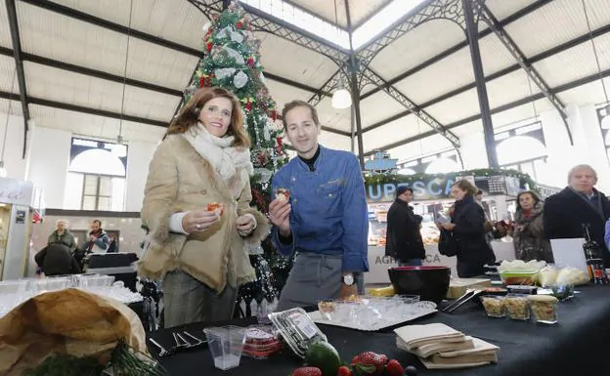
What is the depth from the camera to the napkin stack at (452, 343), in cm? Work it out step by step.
Edge pixels: (396, 345), (498, 346)
Real size parallel to the image plane ≈ 18.7 cm
Size in pixels = √((498 - 396)² + (346 - 345)²) = 102 px
Focal length ≈ 320 px
Distance from the camera = focal length · real size / size in pixels = 320 · 18.7 / 102 = 58.7 cm
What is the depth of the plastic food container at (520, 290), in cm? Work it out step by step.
Edge pixels: (506, 289), (537, 289)
Real size parallel to the image plane ≈ 11.1 cm
Size in pixels = 537 - 506 = 31 px
Distance from the camera = focal length · real size / size in pixels = 320 · 11.1 / 31 = 114.6 cm
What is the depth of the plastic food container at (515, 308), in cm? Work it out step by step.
Edge pixels: (505, 308), (529, 308)
Real size parallel to the image plane ≈ 6.9 cm
Size in pixels = 529 - 505 = 24 px
Distance from the camera = focal length · real size / size in pixels = 320 · 6.9 / 24 = 92.0 cm
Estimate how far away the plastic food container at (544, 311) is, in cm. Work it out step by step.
Edge pixels: (528, 301), (558, 301)
Real size parallel to the image plane ≈ 8.3 cm
Size in pixels = 558 - 528 = 30 px
Distance from the camera = focal length · real size / size in pixels = 320 · 8.3 / 30 = 88.5 cm
